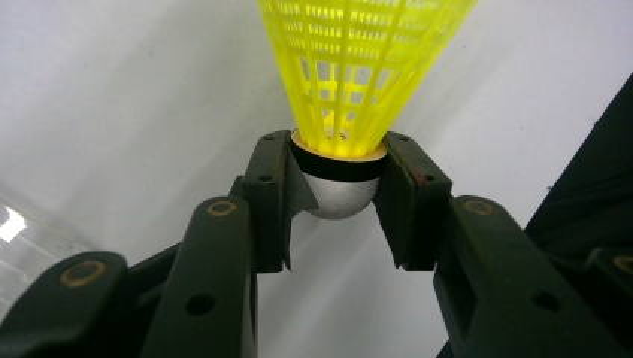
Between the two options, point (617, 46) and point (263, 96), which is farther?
point (617, 46)

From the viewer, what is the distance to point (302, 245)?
0.130 meters

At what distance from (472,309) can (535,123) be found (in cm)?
11.1

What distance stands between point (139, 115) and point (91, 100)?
1.7 centimetres

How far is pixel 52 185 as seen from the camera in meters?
0.116

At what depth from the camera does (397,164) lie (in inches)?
3.53

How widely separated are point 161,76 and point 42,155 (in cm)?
5.1

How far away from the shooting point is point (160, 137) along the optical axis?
0.121 m

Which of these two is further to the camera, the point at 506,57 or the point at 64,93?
the point at 506,57

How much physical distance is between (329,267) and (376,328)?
0.034 m

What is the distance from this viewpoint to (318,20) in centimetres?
6.9

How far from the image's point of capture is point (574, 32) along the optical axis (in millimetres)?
143

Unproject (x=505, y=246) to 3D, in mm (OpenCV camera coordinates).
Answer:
(36, 13, 62)

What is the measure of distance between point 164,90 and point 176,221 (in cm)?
5.0

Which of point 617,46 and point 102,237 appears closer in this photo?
point 102,237

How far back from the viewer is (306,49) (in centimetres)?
7.5

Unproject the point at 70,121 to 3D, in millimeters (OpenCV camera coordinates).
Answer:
(-89, -21, 116)

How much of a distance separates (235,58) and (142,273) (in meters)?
0.088

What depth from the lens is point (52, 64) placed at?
0.115 meters

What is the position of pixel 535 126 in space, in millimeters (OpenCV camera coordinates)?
(97, -23, 142)

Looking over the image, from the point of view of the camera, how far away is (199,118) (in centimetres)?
12.3
